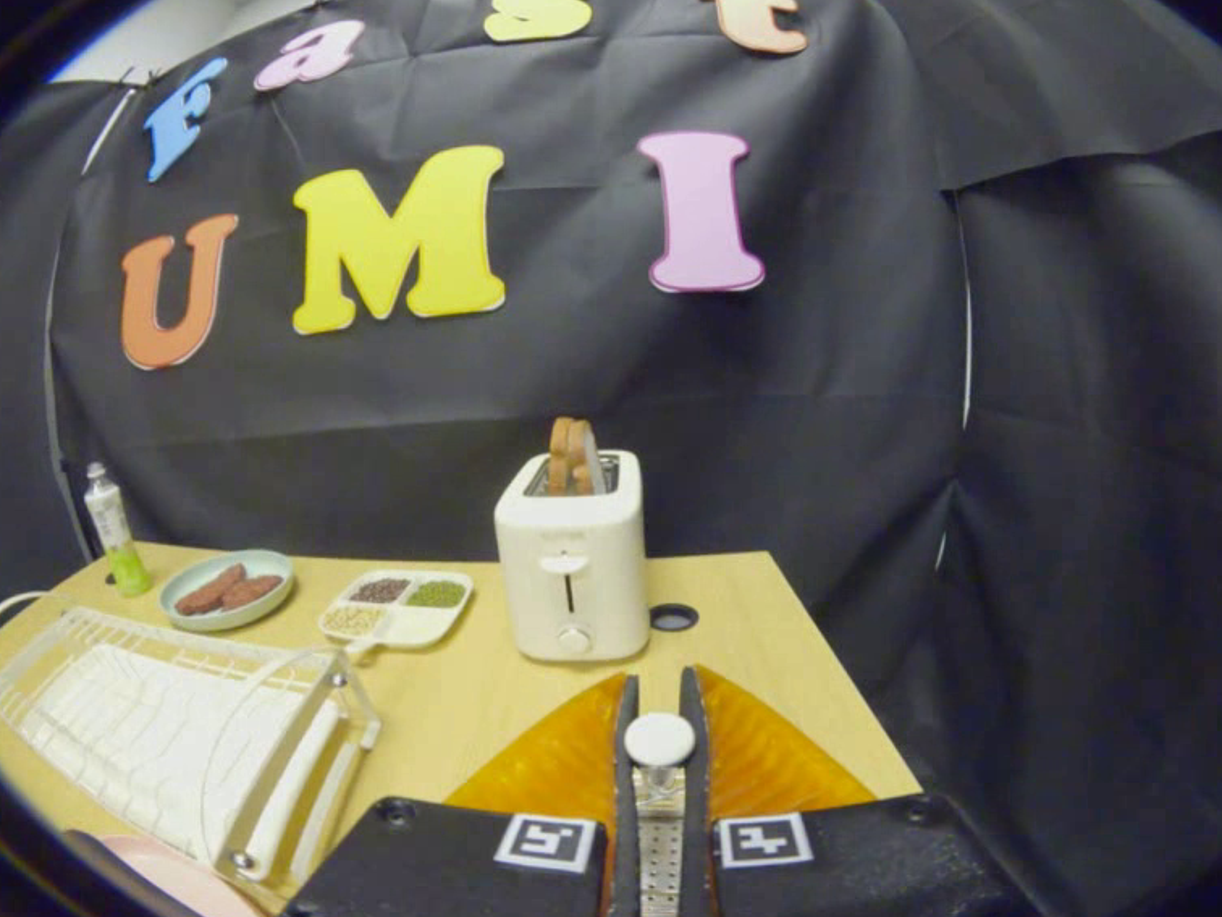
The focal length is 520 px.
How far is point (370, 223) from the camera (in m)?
0.598
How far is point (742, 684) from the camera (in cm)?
38.5
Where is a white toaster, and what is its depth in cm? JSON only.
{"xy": [573, 553], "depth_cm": 38.8}
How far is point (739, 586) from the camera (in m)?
0.552
